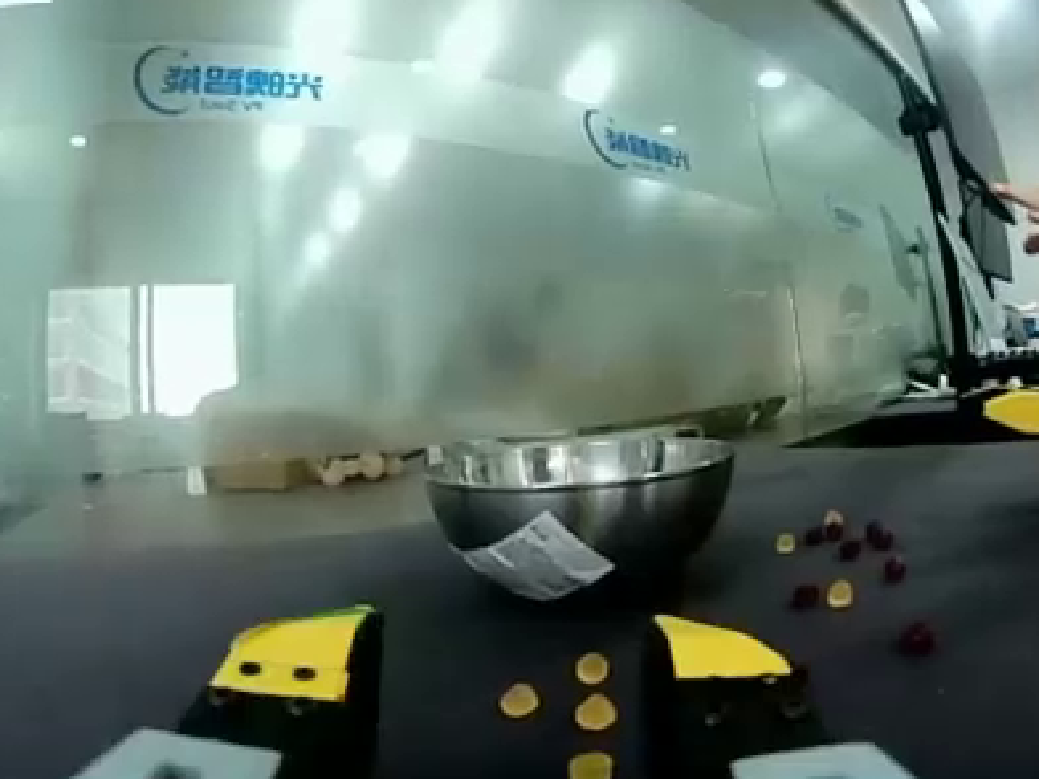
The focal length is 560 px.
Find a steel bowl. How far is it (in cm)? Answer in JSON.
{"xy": [637, 496], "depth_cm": 26.7}
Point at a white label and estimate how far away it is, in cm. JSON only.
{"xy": [539, 563], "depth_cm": 28.3}
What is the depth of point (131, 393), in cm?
50.6
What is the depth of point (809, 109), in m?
1.30
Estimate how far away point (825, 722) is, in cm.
15.6
